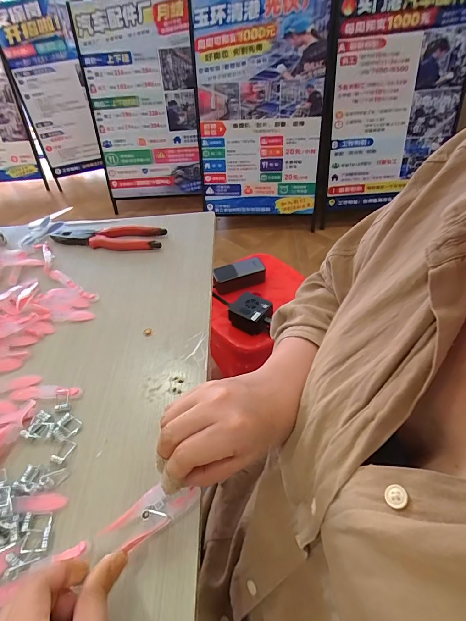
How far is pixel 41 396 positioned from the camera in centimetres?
34.4

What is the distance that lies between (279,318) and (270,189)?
4.527 feet

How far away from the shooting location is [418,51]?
1.504 meters

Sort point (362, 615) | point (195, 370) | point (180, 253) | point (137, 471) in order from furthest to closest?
1. point (180, 253)
2. point (195, 370)
3. point (137, 471)
4. point (362, 615)

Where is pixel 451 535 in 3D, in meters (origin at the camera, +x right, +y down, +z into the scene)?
(0.092, 0.095, 0.141)

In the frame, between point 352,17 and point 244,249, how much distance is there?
3.705 feet

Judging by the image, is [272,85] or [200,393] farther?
[272,85]

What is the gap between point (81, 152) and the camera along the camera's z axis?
198.9 cm

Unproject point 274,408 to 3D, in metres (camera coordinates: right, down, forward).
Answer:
(0.031, 0.074, 0.251)

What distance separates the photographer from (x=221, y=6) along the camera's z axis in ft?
5.014

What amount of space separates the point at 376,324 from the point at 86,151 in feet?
7.298

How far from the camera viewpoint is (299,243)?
5.375 feet

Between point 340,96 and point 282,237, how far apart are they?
0.663 m

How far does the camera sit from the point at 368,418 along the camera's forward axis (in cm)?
20.3

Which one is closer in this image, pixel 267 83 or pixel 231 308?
pixel 231 308

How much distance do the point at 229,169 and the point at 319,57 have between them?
25.11 inches

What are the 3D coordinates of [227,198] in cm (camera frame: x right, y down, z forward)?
(-2.8, -54.7, 163.0)

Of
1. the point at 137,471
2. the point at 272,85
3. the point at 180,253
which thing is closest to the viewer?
the point at 137,471

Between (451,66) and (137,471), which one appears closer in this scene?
(137,471)

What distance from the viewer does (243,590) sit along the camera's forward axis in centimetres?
29.7

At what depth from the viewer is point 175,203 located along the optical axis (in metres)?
1.863

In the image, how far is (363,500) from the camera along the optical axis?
0.604 feet

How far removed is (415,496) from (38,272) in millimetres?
492
